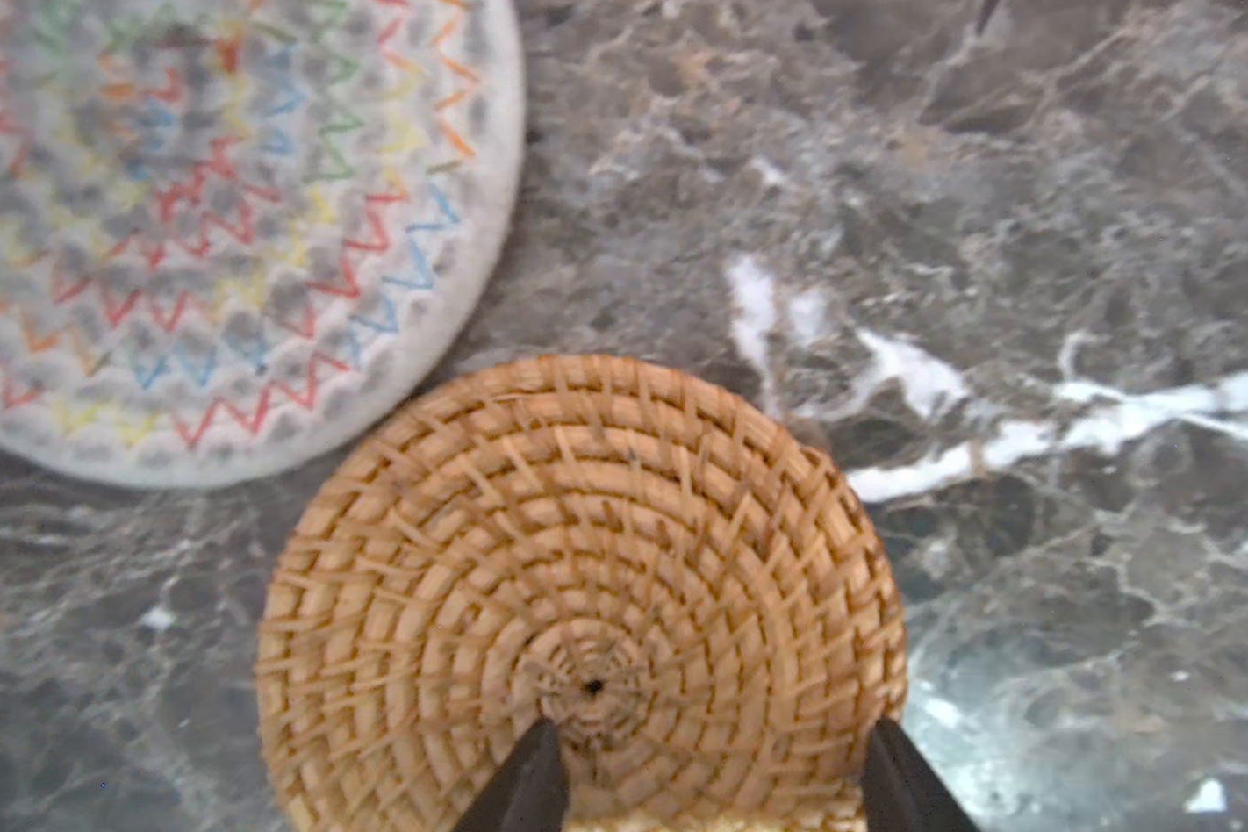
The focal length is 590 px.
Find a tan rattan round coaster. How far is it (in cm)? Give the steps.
Location: (584, 546)
Edge pixels: (260, 649), (905, 649)
Span in pixels = 905 - 260 = 645 px
Real span ≈ 10.5 cm
Depth = focal length * real span / span in pixels = 590 * 10.5 / 645 = 9.6 cm
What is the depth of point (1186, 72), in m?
0.10
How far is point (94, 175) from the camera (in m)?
0.09
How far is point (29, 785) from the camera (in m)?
0.10
